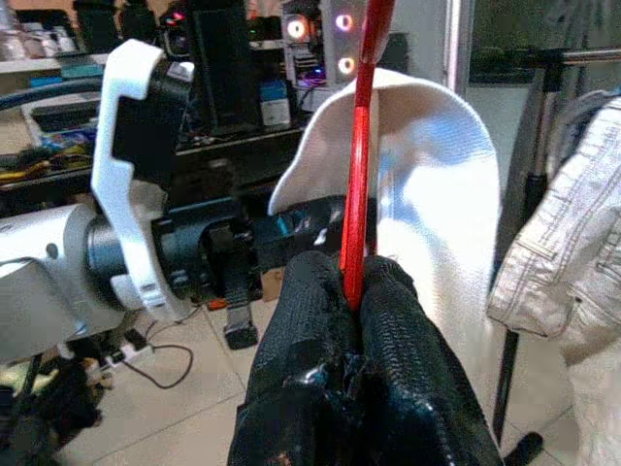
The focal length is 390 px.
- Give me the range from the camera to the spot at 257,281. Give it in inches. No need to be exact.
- 7 inches
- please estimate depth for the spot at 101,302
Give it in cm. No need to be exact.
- 18 centimetres
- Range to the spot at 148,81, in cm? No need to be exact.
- 13 centimetres
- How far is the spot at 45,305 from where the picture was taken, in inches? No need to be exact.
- 7 inches
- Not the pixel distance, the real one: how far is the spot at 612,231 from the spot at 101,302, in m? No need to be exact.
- 0.48 metres
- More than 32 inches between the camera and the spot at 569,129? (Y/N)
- N
